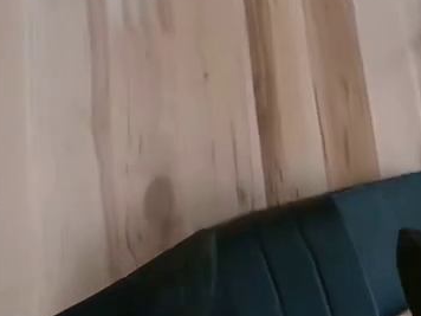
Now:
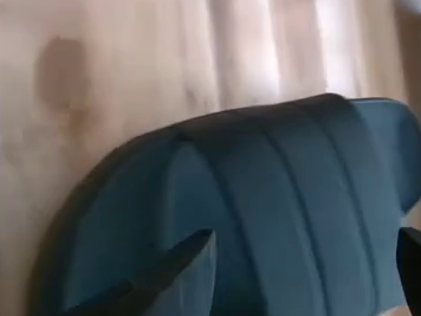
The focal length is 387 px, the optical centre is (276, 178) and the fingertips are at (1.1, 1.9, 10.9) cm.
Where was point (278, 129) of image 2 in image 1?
[266, 234]
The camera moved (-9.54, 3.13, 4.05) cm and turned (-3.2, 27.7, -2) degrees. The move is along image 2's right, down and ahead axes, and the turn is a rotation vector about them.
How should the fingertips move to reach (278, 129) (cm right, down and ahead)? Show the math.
Same point in image 1: (266, 234)
Lens distortion: small
Corrected for the turn = (266, 234) rotated by (3.2, -27.7, 2) degrees = (59, 214)
Shift in x = 59 - 278 = -219 px
Pixels from centre = 59 - 276 = -217 px
Depth = (focal length * move right - pixels from centre * move ahead) / shift = (387 * (-9.54) - (-217) * 4.05) / (-219) = (-3691.98 - (-878.85)) / (-219) = -2813.13 / (-219) = 12.8 cm
Right of the camera = (x - centre x) * depth / focal length = (278 - 276) * 12.8 / 387 = 0.1 cm
Down from the camera = (y - centre y) * depth / focal length = (129 - 178) * 12.8 / 387 = -1.6 cm
From the fingertips = (right, down, depth) - fingertips = (0.1, -1.6, 12.8) - (1.1, 1.9, 10.9) = (-1.0, -3.5, 1.9) cm
Between the fingers? no
